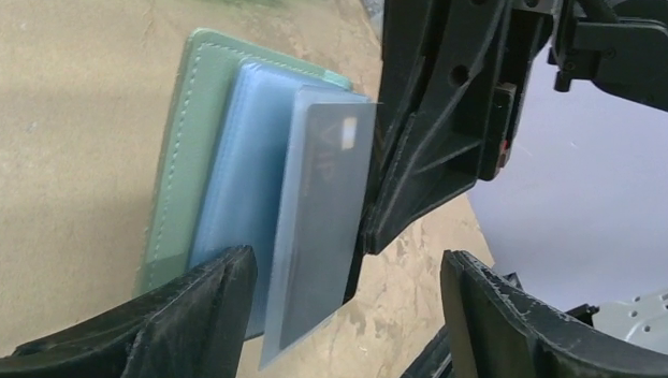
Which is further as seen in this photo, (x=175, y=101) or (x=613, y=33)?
(x=613, y=33)

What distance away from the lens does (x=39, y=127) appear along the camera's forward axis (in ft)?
0.783

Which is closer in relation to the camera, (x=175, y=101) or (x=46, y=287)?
(x=175, y=101)

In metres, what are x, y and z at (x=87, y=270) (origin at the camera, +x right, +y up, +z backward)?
(-0.118, -0.039, -0.232)

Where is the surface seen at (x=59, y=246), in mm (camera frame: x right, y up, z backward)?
(-127, -27, -226)

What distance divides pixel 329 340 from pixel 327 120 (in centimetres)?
24.3

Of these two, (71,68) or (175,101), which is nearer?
(175,101)

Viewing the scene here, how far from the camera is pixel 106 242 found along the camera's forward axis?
244mm

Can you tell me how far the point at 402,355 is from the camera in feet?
1.358

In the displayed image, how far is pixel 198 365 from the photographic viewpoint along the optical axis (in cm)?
10.4

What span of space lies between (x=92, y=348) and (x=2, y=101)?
0.685 feet

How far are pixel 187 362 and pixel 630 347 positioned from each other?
8.4 centimetres

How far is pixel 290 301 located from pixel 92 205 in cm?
14.5

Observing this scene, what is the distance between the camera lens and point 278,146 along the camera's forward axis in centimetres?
14.7

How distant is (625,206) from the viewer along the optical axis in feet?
2.101

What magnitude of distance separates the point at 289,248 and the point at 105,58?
211 millimetres

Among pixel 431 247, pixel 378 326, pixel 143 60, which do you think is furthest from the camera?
pixel 431 247

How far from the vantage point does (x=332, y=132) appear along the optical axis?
148mm

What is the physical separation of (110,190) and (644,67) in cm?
30.2

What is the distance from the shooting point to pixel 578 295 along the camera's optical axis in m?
0.695

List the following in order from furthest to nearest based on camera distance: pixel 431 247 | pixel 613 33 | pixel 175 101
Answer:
pixel 431 247, pixel 613 33, pixel 175 101

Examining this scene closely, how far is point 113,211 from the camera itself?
0.831 feet

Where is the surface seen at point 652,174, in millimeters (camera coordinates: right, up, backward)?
(449, 20, -615)
